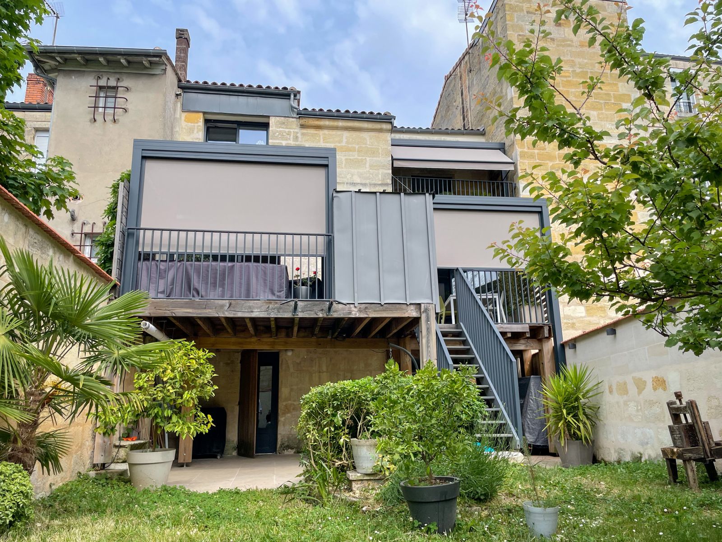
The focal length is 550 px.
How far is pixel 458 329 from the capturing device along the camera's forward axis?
8.77m

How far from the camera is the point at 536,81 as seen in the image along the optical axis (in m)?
2.91

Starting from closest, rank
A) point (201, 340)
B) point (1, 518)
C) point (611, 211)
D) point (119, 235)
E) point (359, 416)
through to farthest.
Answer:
point (611, 211)
point (1, 518)
point (359, 416)
point (119, 235)
point (201, 340)

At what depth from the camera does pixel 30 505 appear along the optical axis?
3680 mm

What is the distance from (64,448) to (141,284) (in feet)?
9.82

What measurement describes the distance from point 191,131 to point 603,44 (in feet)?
34.0

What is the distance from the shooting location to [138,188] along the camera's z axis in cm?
774

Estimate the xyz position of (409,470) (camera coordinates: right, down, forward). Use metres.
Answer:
(0.35, 1.45, 4.04)

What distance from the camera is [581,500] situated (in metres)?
4.68

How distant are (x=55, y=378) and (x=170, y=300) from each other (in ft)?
6.09

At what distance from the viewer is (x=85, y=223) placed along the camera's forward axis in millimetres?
11023

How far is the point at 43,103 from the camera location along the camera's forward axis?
45.1 ft

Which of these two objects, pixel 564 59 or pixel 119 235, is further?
pixel 564 59

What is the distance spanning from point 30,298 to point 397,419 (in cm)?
273

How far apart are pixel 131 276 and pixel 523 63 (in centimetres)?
596

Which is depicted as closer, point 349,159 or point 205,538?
point 205,538

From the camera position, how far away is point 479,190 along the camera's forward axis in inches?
498

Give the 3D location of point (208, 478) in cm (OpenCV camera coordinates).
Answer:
(-193, 263, 703)

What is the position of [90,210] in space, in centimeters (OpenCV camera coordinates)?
(-541, -121, 1109)

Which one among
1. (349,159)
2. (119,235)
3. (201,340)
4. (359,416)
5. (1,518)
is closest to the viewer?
(1,518)

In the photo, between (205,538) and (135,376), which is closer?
(205,538)

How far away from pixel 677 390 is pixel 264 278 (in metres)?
5.06

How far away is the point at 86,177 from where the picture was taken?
36.5 feet
